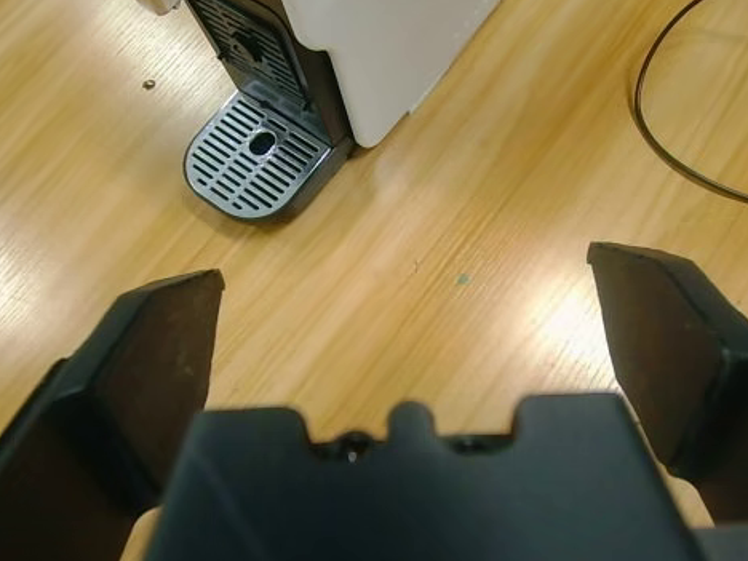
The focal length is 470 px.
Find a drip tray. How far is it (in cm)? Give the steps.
Location: (254, 162)
Edge pixels: (201, 130), (309, 198)
Apparent span = √((309 - 201)² + (198 - 130)²) = 128 px
Physical span ≈ 8.7 cm
Distance = focal length · physical span / apparent span = 470 · 8.7 / 128 = 31.9 cm
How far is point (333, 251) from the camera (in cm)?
31.6
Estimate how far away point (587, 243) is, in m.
0.31
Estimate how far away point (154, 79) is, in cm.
36.1
